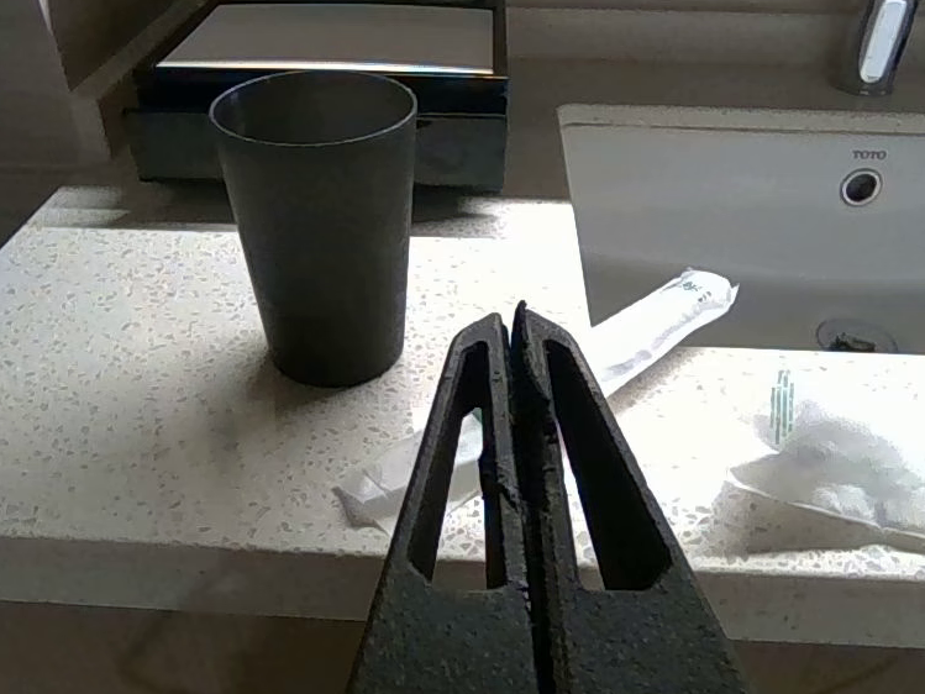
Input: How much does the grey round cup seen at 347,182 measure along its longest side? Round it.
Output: approx. 13 centimetres
